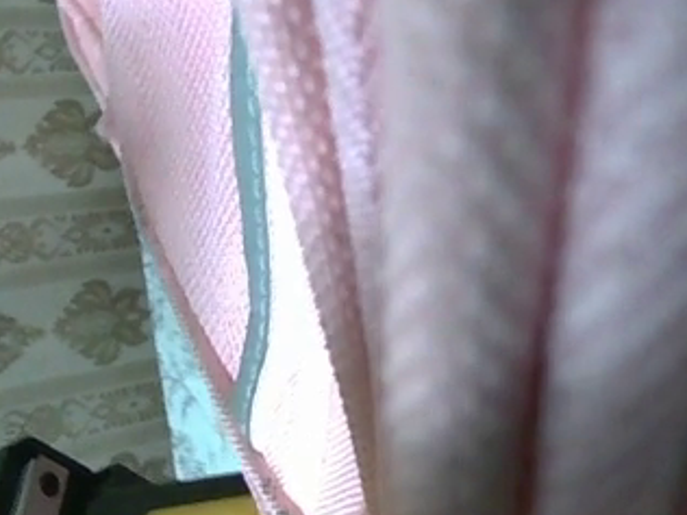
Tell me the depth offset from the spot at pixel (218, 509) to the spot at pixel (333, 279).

-11.6cm

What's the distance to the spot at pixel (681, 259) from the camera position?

4.5cm

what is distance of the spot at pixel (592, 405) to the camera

4.9cm

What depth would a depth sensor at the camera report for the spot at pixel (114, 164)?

69.6cm

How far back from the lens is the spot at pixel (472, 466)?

5.3cm

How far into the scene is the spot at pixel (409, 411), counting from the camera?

5.4cm

